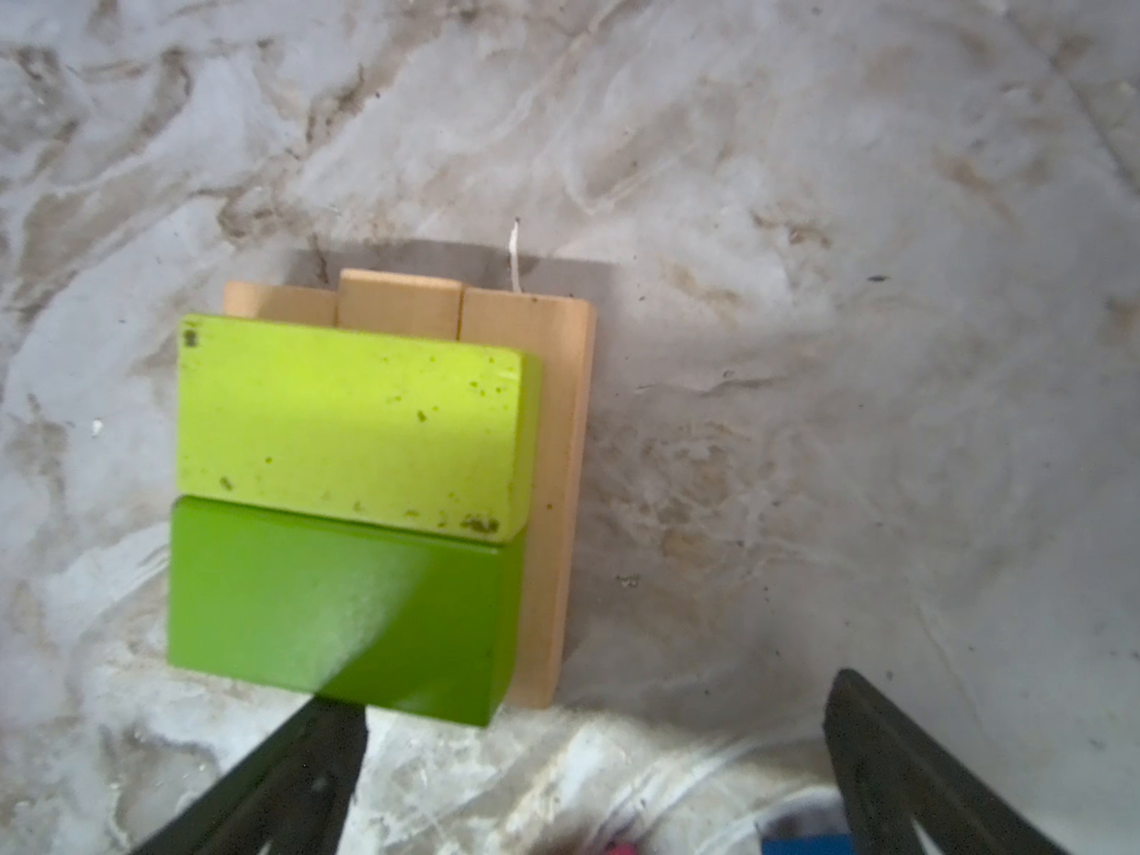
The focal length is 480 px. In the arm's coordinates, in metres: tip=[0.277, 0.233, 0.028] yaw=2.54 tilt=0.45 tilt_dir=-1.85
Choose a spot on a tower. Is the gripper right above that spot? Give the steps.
Tower: at (353, 503)
Where the gripper would land: (600, 662)
Error right in the image ≈ -0.037 m
Error up in the image ≈ 0.039 m
Image right, in the arm's axes = (cos(yaw), sin(yaw)) = (cos(2.54), sin(2.54)) = (-0.824, 0.566)
Image up, in the arm's axes = (-sin(yaw), cos(yaw)) = (-0.566, -0.824)
Move = error right * image right + error up * image up = -0.037 * (-0.824, 0.566) + 0.039 * (-0.566, -0.824) = (0.008, -0.053) m
Goal = tip + move = (0.277, 0.233) + (0.008, -0.053) = (0.285, 0.180) m
Length of the move = sqrt(0.008^2 + (-0.053)^2) = 0.054 m
Lined up (within 0.02 m)? 0.054 >= 0.02, so no
